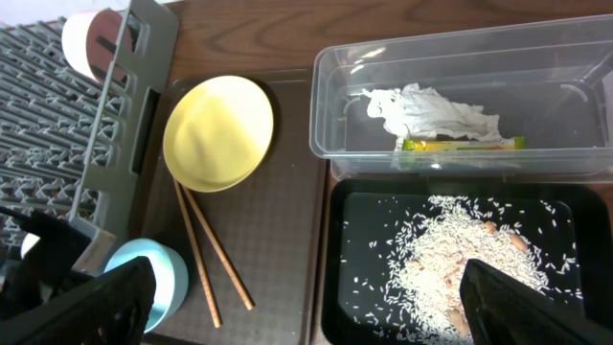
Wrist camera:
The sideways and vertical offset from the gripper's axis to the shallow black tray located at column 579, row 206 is 29.1 centimetres to the right and 9.8 centimetres down.
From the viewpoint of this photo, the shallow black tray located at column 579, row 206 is 32.6 centimetres away.
